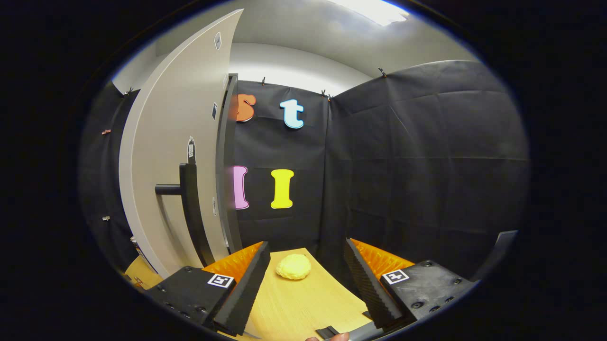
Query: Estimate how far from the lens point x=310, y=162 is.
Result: approximately 103.6 centimeters
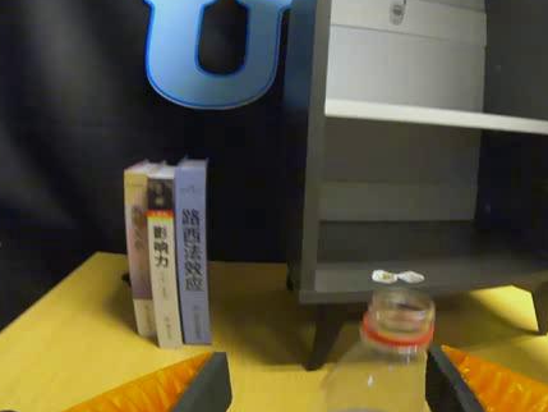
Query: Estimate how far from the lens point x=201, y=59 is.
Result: approximately 74.8 centimeters
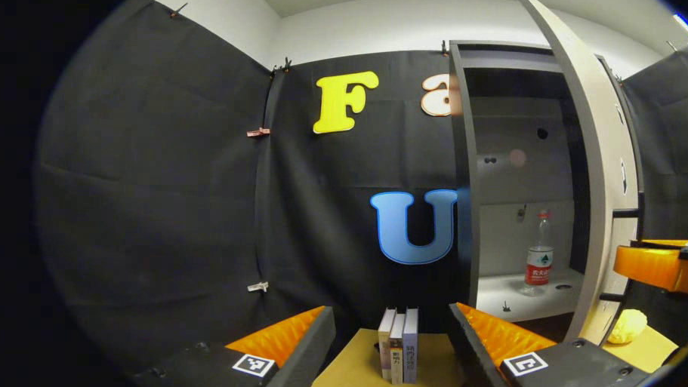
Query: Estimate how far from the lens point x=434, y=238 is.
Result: approximately 77.5 centimeters
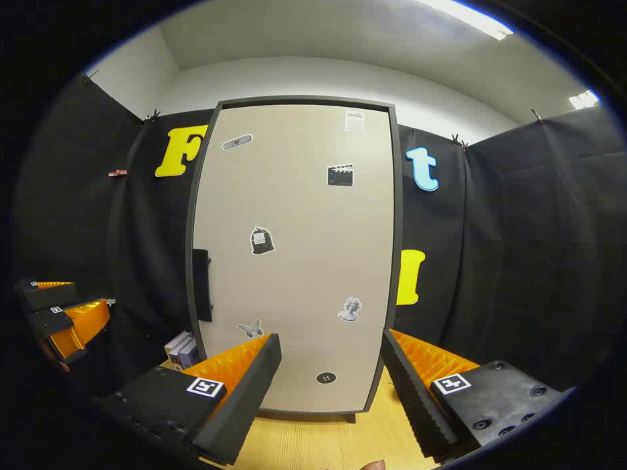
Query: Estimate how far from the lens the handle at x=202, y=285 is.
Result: approximately 32.2 centimeters
